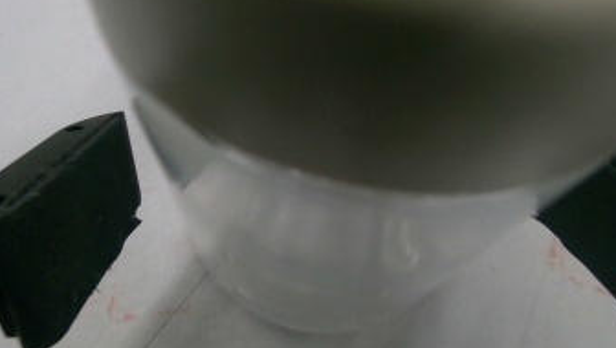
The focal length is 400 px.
- Which sits closer to the camera, the point at (83, 178) or the point at (173, 209), in this frame?
A. the point at (173, 209)
B. the point at (83, 178)
- B. the point at (83, 178)
- Estimate the true distance between the point at (142, 96) and the point at (112, 301).
A. 4.6 cm
B. 8.2 cm
- B. 8.2 cm
- Please tell me whether the point at (112, 301) or the point at (11, 63) is farther from the camera.
A. the point at (11, 63)
B. the point at (112, 301)
- A. the point at (11, 63)
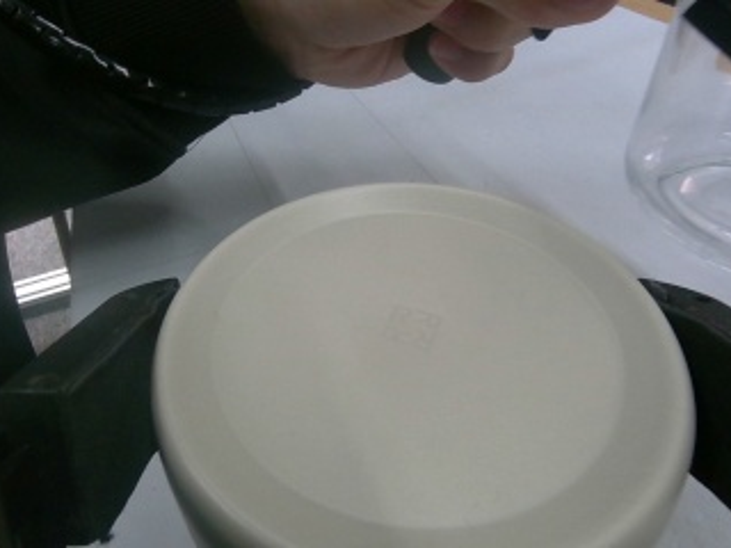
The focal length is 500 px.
- Which sits closer to the camera, the point at (394, 165) or the point at (512, 302), in this frame?
A. the point at (512, 302)
B. the point at (394, 165)
- A. the point at (512, 302)
- Estimate the true distance between the point at (668, 421) and the point at (140, 505).
A. 3.5 cm
B. 35.0 cm
C. 7.6 cm
D. 16.3 cm
- D. 16.3 cm
- Please tell me whether the point at (7, 131) or the point at (668, 421) is farther from the camera.
A. the point at (668, 421)
B. the point at (7, 131)
- B. the point at (7, 131)
